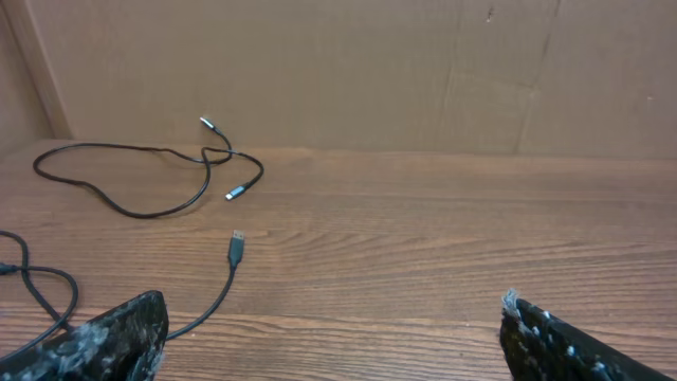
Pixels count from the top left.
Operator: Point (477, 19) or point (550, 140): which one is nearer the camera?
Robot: point (477, 19)
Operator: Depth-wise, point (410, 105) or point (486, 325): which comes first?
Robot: point (486, 325)
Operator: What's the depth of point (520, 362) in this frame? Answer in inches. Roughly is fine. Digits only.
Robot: 3
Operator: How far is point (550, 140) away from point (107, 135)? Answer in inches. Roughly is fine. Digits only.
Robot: 32
